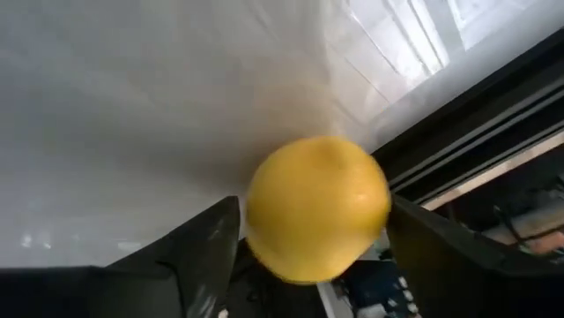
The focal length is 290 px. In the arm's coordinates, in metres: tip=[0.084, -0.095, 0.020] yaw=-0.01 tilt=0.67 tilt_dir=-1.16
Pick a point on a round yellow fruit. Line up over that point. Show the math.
Round yellow fruit: at (318, 208)
Going straight down, the gripper lands at: (313, 210)
Gap right in the picture ≈ -0.001 m
Gap up in the picture ≈ 0.013 m
Picture right, in the arm's axes = (cos(yaw), sin(yaw)) = (cos(-0.01), sin(-0.01)) = (1.000, -0.010)
Picture up, in the arm's axes = (-sin(yaw), cos(yaw)) = (0.010, 1.000)
Move = gap right · picture right + gap up · picture up = -0.001 · (1.000, -0.010) + 0.013 · (0.010, 1.000) = (-0.001, 0.013) m
Target = tip + move = (0.084, -0.095) + (-0.001, 0.013) = (0.083, -0.082) m
Distance to move = √((-0.001)² + 0.013²) = 0.013 m
Lined up before moving (within 0.02 m)? 0.013 < 0.02, so yes
